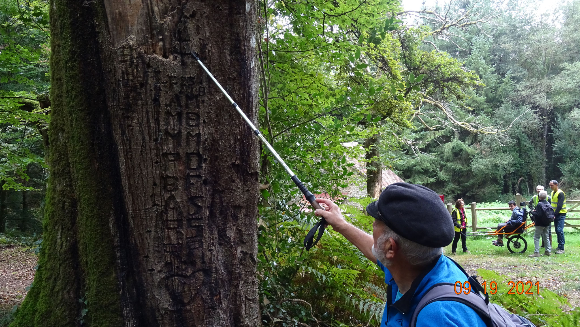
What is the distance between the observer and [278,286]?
3.40 meters

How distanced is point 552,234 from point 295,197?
55.9 feet

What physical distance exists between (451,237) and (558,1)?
5128cm

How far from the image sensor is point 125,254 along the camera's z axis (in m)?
2.17

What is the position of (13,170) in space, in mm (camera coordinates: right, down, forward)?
(-5899, 142, 7453)

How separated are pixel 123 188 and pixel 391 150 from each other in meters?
15.8

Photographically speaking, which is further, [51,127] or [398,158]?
[398,158]

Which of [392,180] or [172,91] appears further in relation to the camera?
[392,180]

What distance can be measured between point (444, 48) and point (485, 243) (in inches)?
1391

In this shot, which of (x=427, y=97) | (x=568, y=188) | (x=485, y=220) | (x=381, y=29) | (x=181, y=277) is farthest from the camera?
(x=568, y=188)

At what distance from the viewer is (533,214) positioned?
10992 mm

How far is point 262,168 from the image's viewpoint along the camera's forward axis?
3.63 m

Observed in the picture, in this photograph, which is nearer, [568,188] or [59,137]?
[59,137]

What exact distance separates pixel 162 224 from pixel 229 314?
682mm

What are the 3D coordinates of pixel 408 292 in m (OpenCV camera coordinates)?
(0.50, 0.55, 1.48)

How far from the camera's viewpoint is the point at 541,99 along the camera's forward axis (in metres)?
36.8

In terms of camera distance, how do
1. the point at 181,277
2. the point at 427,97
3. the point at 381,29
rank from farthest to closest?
the point at 427,97, the point at 381,29, the point at 181,277

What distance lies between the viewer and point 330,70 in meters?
9.86

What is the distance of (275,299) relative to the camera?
3281 millimetres

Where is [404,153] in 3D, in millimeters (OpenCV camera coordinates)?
(11924, -1073, 36281)

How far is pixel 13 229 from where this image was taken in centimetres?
1725

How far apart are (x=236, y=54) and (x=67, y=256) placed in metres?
1.76

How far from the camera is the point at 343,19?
495cm
